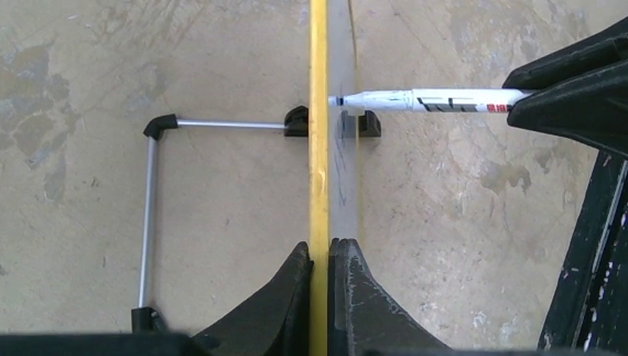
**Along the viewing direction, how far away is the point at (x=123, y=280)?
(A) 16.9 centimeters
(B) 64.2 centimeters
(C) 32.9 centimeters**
(C) 32.9 centimeters

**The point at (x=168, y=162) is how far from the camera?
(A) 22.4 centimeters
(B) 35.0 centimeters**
(B) 35.0 centimeters

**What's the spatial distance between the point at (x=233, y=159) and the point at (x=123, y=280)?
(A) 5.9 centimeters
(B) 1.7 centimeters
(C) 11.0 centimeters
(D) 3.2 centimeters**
(C) 11.0 centimeters

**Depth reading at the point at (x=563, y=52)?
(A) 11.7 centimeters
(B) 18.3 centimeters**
(B) 18.3 centimeters

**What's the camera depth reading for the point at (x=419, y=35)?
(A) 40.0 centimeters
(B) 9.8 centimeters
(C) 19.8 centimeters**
(A) 40.0 centimeters

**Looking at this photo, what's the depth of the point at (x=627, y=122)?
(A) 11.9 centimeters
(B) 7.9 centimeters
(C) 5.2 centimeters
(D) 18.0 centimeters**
(D) 18.0 centimeters

